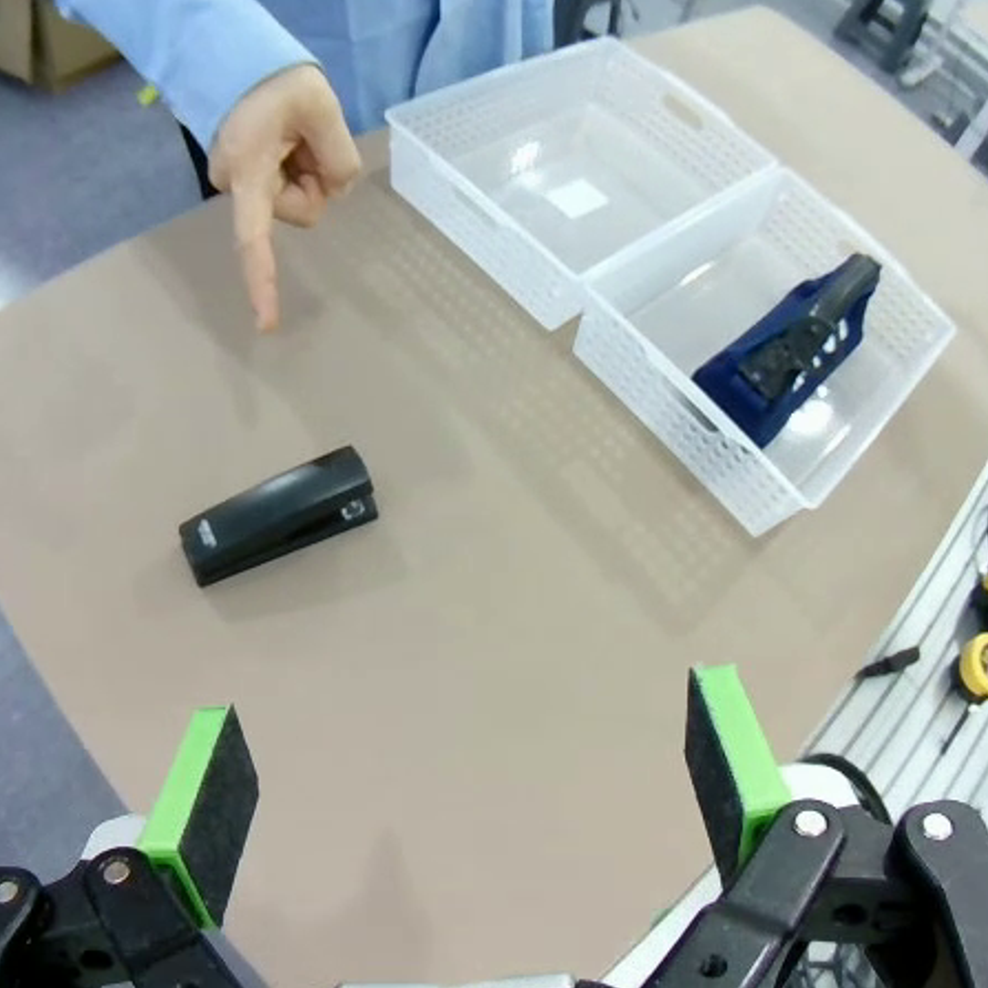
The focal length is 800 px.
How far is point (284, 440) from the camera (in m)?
0.52
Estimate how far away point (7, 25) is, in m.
1.82
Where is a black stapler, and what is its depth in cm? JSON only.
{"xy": [317, 500], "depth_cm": 45.5}
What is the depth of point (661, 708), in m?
0.47
